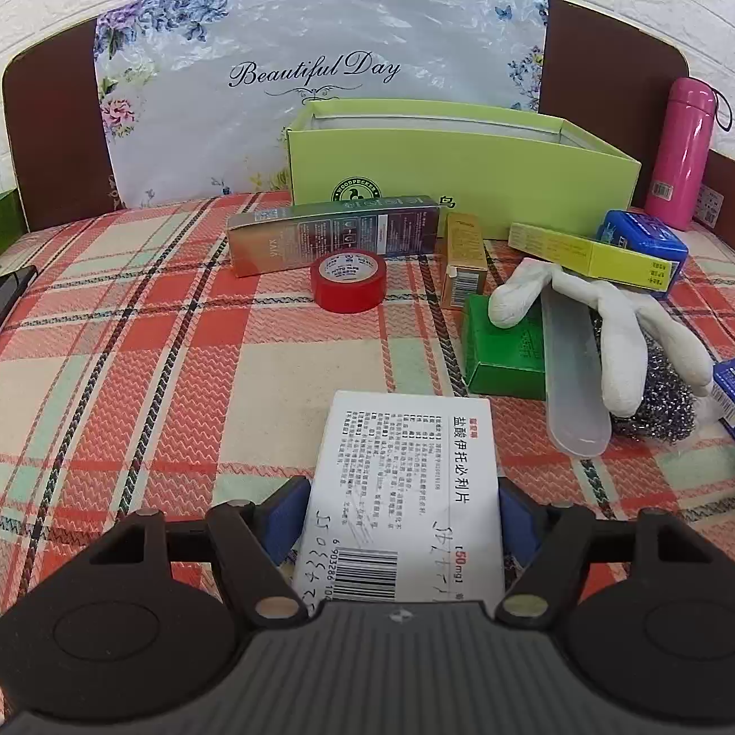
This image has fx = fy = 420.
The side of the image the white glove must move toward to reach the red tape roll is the left.
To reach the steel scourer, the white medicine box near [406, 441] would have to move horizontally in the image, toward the right.
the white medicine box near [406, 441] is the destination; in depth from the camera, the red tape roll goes closer
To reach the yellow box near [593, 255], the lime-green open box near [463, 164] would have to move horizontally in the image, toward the right.
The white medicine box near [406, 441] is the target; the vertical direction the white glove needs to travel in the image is down.
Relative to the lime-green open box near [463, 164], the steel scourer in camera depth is closer.
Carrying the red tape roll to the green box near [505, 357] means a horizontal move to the right in the frame.
